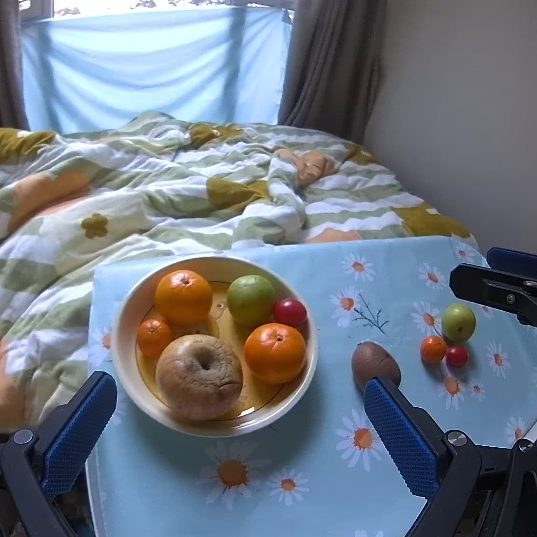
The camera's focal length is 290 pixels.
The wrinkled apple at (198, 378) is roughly 7 centimeters across.
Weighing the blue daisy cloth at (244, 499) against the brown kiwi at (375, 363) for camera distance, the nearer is the blue daisy cloth.
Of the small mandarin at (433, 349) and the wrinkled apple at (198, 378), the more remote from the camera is the small mandarin.
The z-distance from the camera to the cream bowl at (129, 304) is 28 centimeters.
